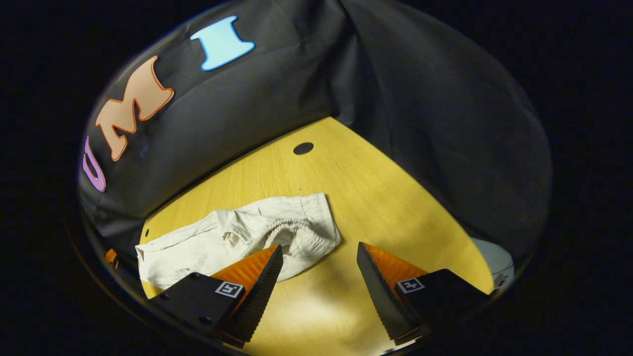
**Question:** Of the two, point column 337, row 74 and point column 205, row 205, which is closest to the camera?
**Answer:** point column 205, row 205

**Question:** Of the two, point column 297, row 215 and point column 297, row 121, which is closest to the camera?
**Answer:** point column 297, row 215

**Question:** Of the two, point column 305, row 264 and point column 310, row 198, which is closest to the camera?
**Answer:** point column 305, row 264

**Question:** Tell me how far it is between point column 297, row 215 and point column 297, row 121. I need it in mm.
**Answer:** 374 mm

